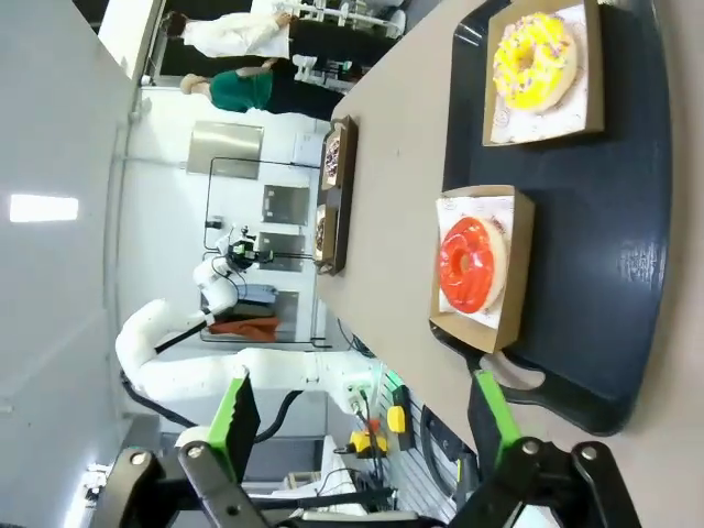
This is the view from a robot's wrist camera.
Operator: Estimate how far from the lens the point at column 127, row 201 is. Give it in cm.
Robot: 381.0 centimetres
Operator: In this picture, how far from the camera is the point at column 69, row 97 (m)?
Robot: 2.257 metres
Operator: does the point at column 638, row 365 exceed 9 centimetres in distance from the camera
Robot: Yes
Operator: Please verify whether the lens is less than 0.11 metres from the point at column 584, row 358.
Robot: No
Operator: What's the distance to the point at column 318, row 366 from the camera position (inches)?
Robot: 41.8 inches
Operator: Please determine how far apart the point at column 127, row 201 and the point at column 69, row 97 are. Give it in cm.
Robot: 168.3 centimetres
